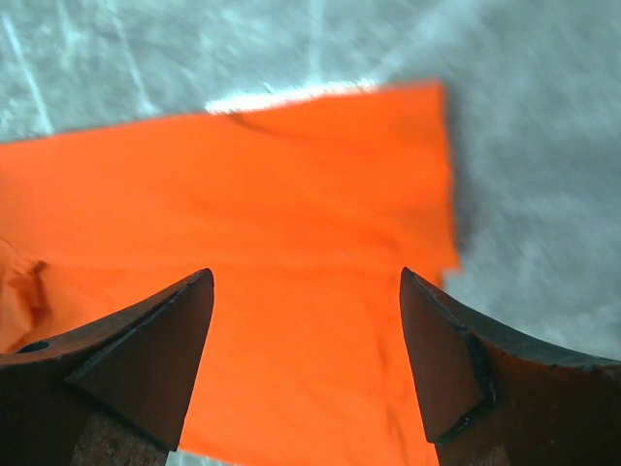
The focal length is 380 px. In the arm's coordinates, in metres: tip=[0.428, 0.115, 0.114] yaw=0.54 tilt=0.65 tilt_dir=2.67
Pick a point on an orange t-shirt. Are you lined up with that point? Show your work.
Orange t-shirt: at (272, 194)
Going straight down, the gripper lands at: (371, 212)
Error right in the image ≈ -0.068 m
Error up in the image ≈ 0.005 m
Image right, in the arm's axes = (cos(yaw), sin(yaw)) = (cos(0.54), sin(0.54)) = (0.858, 0.514)
Image up, in the arm's axes = (-sin(yaw), cos(yaw)) = (-0.514, 0.858)
Move = error right × image right + error up × image up = -0.068 × (0.858, 0.514) + 0.005 × (-0.514, 0.858) = (-0.061, -0.031) m
Target = tip + move = (0.428, 0.115) + (-0.061, -0.031) = (0.367, 0.084) m
Distance to move = √((-0.061)² + (-0.031)²) = 0.068 m
Lined up (within 0.02 m)? 0.068 ≥ 0.02, so no
